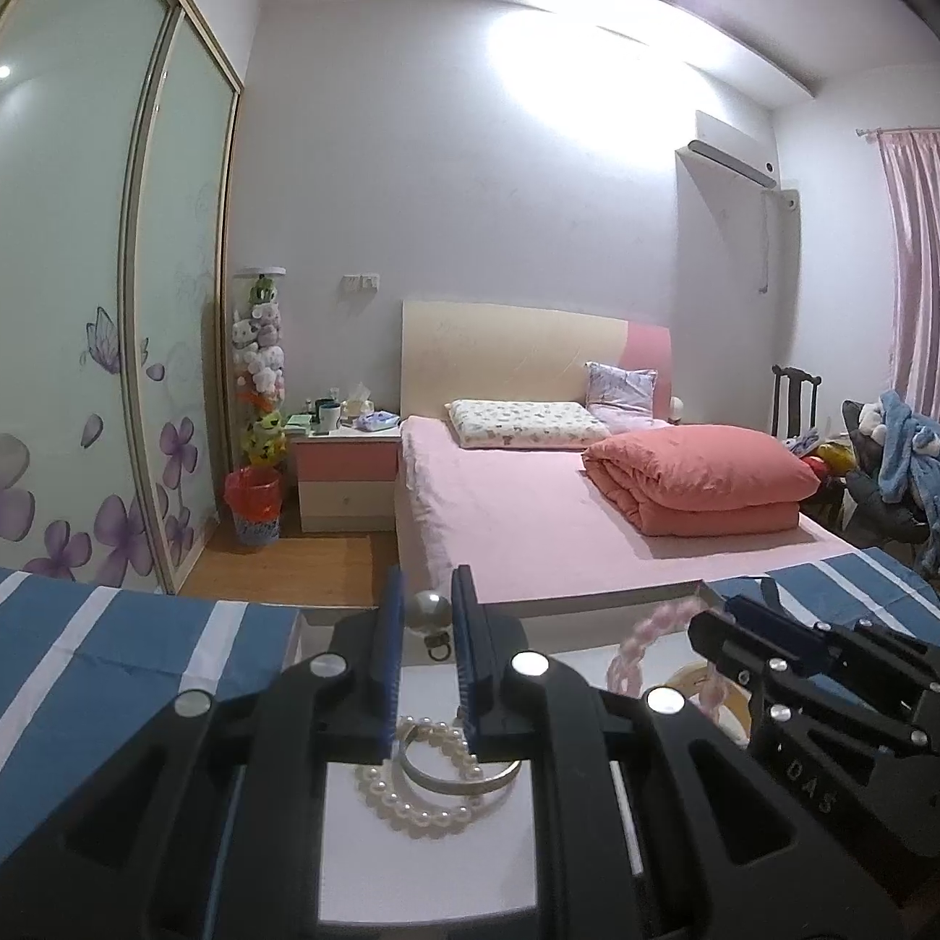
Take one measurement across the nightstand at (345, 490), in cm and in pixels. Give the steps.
Actual size ≈ 46.8 cm
Opposite edges: (344, 426), (347, 531)
Apparent size = sqrt((347 - 344)^2 + (531 - 426)^2) = 105 px
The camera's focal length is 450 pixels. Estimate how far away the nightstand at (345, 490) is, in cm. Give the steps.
Distance from the camera = focal length * actual size / apparent size = 450 * 46.8 / 105 = 200.6 cm
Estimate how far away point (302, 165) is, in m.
1.737
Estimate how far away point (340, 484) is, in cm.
190.7
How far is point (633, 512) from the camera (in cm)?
121.7
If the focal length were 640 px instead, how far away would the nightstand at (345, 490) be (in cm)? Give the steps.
Distance from the camera = focal length * actual size / apparent size = 640 * 46.8 / 105 = 285.3 cm
